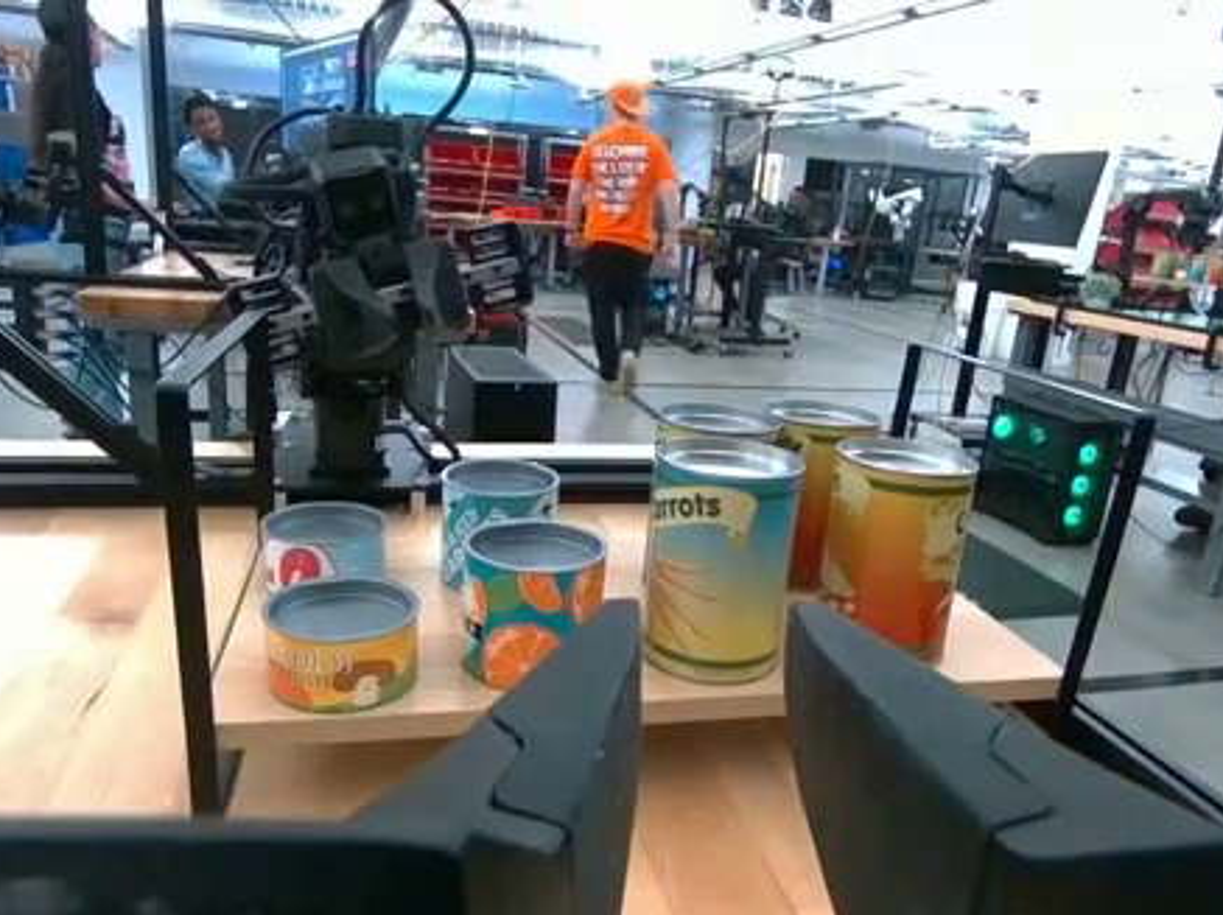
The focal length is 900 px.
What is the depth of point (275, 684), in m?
0.373
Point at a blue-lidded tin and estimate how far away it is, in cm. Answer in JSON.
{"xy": [320, 535], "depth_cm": 47.1}
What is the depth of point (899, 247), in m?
4.901
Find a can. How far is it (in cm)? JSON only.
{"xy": [723, 479], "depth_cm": 38.6}
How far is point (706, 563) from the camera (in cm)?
40.0
